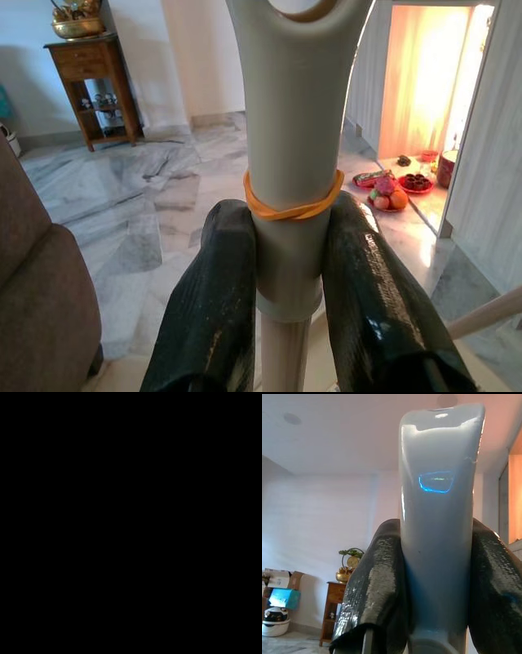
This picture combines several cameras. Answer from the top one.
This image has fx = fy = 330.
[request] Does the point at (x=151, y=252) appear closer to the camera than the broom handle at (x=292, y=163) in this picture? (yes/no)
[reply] no
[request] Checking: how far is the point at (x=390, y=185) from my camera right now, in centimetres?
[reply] 135.3 centimetres
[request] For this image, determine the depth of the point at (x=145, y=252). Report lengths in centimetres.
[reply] 130.5 centimetres
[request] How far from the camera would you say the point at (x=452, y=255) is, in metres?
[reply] 1.143 metres
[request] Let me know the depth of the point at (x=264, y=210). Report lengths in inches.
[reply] 3.1 inches
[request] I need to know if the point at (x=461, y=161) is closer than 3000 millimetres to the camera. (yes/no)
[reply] yes
